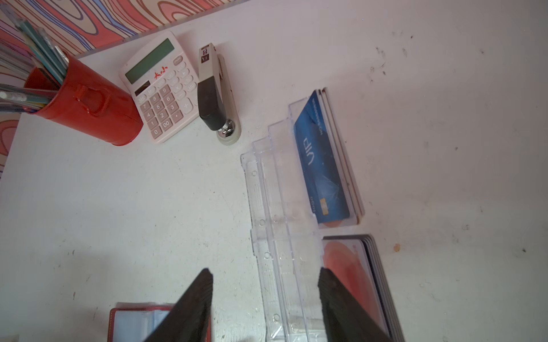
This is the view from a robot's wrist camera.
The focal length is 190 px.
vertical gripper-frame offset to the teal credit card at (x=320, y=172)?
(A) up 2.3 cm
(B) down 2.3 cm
(A) up 2.3 cm
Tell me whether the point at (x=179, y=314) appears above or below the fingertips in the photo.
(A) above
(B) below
(B) below
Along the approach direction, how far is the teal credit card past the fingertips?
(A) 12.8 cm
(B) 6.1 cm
(B) 6.1 cm
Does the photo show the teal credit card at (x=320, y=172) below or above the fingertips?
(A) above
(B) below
(A) above
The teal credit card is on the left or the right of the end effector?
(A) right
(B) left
(A) right
